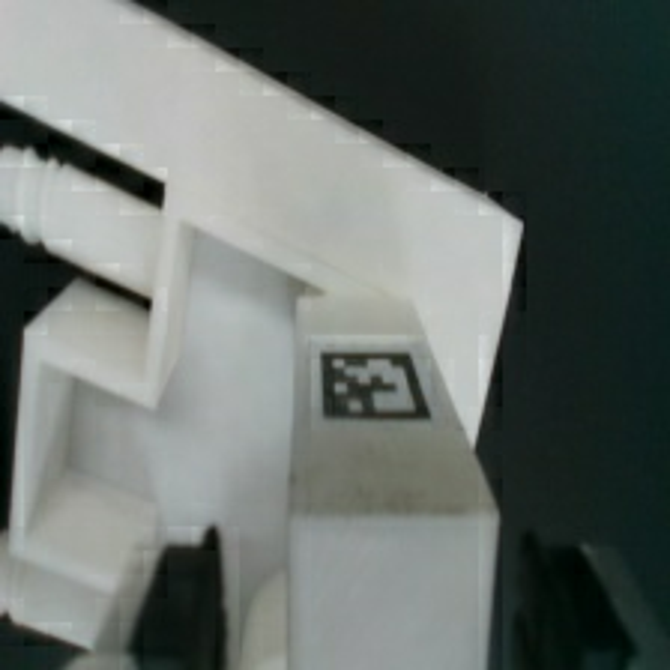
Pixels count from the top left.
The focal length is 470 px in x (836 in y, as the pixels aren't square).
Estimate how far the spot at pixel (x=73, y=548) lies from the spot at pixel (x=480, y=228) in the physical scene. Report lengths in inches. 4.9 inches
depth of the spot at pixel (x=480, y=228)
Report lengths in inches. 4.8 inches
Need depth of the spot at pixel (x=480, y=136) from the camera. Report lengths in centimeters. 14.8 centimeters
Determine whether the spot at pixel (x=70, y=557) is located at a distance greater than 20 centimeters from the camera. no
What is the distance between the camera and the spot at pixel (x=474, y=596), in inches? 2.7 inches
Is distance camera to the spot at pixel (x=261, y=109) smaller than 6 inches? yes
